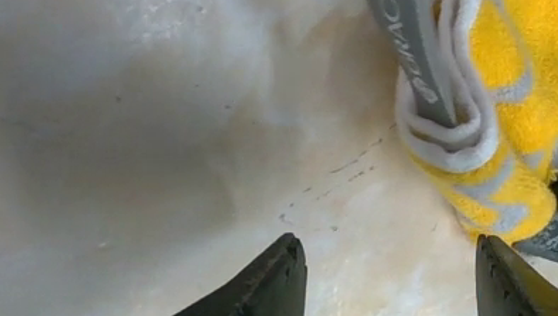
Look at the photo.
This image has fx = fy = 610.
The estimated depth of pixel (429,163) from the camera is 17 centimeters.
The distance from pixel (191,112) to pixel (97,65) is 2 centimeters.
Between pixel (97,65) and pixel (251,91), the more distant from the lens is pixel (251,91).
